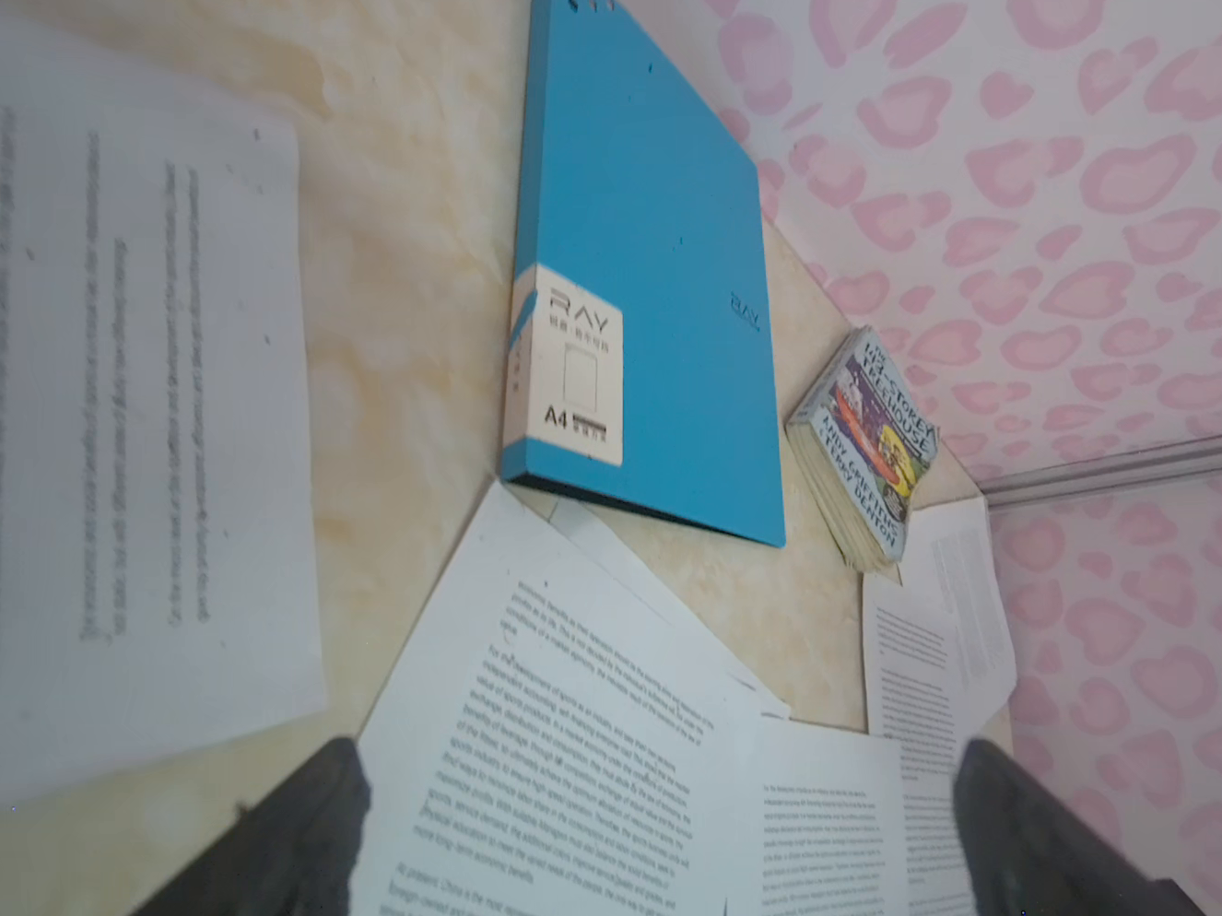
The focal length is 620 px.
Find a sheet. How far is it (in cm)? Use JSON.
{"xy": [58, 596], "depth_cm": 16.3}
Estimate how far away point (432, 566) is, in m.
0.241
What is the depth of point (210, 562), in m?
0.189
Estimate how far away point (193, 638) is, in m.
0.182
